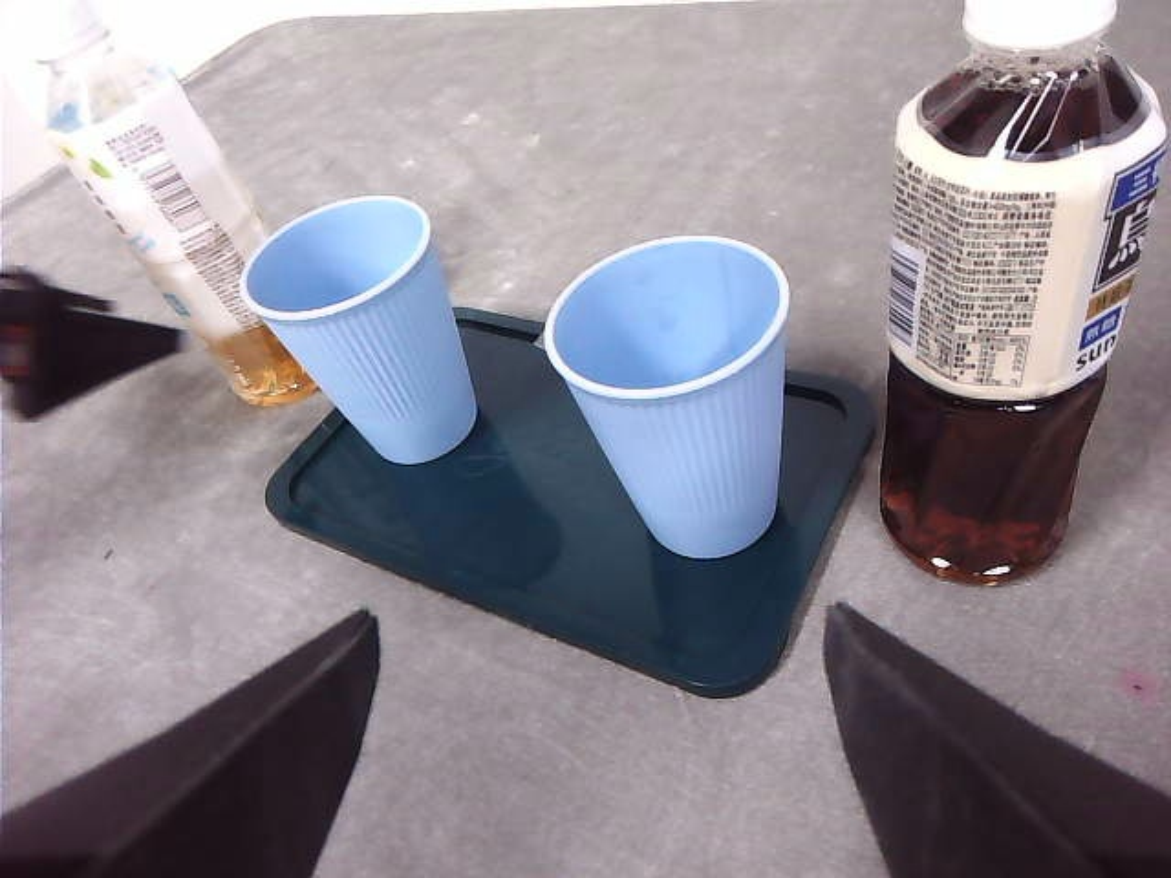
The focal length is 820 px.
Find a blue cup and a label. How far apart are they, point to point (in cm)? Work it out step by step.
Blue cup: at (408, 370), depth ≈ 35.6 cm
Label: at (149, 163), depth ≈ 35.3 cm
Offset in the image plane ≈ 14.0 cm
Depth offset = 35.6 − 35.3 = 0.3 cm
Total distance = √(offset in the image plane² + depth offset²) = √(14.0² + 0.3²) = 14.0 cm
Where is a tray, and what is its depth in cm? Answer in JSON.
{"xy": [522, 525], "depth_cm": 36.2}
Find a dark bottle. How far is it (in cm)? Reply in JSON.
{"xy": [1027, 169], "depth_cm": 18.6}
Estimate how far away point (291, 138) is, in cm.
70.3
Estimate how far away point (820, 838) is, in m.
0.260
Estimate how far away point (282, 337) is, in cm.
34.0
